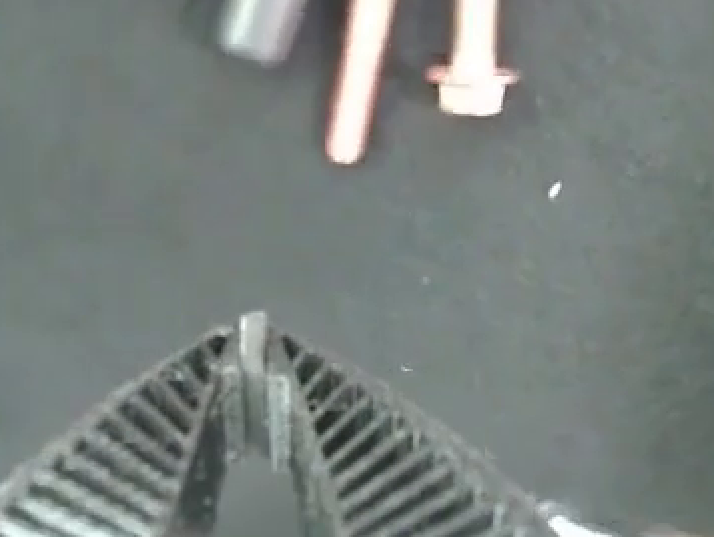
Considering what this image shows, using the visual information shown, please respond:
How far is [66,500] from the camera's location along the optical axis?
0.092 meters

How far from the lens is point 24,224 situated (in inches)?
8.57

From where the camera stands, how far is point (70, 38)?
201 millimetres

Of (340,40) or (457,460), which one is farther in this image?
(340,40)

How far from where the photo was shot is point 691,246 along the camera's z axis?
0.735 feet

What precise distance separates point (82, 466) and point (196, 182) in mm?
126

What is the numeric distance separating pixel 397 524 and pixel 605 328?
0.151 meters

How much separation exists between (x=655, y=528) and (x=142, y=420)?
191mm

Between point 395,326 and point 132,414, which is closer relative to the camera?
point 132,414

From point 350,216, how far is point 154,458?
0.125m

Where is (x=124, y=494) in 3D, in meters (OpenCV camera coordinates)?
(-0.024, 0.023, 0.093)

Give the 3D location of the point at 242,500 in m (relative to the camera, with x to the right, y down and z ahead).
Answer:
(-0.032, 0.063, 0.252)

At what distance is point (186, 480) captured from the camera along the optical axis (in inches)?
3.88

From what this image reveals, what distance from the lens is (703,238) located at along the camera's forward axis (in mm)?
223

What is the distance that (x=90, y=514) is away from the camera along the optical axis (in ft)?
0.298

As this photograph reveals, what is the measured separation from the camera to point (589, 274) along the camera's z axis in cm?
22.6

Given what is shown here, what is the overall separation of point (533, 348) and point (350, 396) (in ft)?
0.418

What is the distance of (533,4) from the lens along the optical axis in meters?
0.201

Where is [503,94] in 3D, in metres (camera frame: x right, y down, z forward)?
(0.034, -0.040, 0.208)

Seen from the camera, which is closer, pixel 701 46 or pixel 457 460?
pixel 457 460

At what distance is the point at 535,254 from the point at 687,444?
0.227 feet
